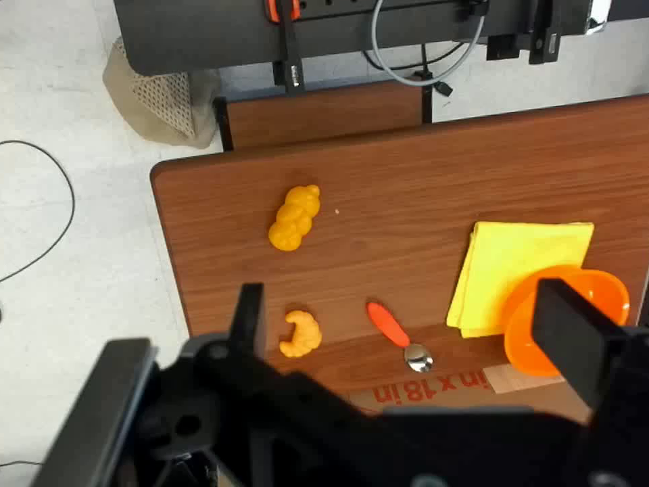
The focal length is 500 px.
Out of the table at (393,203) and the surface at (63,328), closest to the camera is the table at (393,203).
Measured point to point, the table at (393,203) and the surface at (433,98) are 84 centimeters apart.
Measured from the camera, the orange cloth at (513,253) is 63 centimeters away.
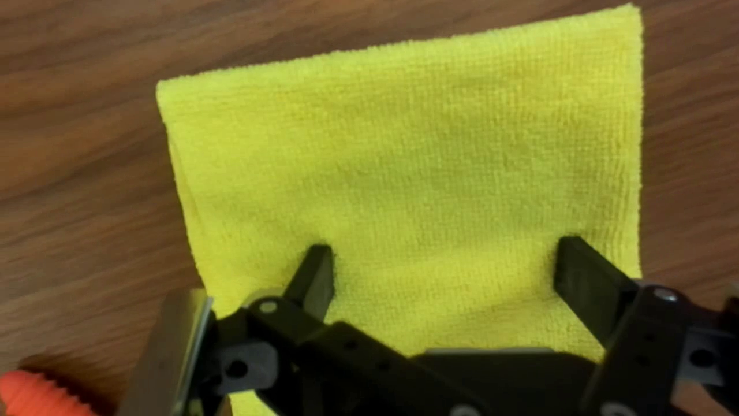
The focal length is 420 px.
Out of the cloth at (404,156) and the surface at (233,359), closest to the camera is the surface at (233,359).
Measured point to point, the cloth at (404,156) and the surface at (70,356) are 18 centimeters apart.
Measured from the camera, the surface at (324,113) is 14 centimeters away.
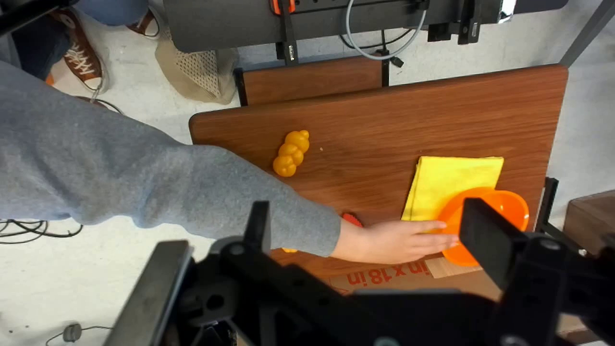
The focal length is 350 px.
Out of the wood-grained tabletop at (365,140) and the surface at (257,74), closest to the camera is the wood-grained tabletop at (365,140).
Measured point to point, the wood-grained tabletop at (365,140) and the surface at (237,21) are 27 centimeters apart.
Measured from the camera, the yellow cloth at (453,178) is 63 centimeters away.
